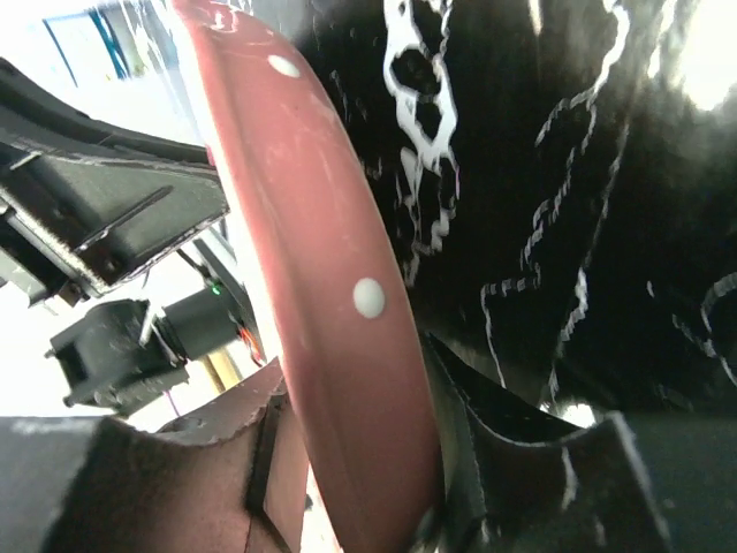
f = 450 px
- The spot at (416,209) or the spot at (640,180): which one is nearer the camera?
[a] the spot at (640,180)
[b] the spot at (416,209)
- [a] the spot at (640,180)
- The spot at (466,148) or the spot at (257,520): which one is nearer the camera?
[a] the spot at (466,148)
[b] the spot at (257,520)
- [b] the spot at (257,520)
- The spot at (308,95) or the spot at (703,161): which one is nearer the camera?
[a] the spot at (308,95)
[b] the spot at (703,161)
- [b] the spot at (703,161)
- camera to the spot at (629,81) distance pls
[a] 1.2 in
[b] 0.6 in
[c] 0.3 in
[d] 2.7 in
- [d] 2.7 in
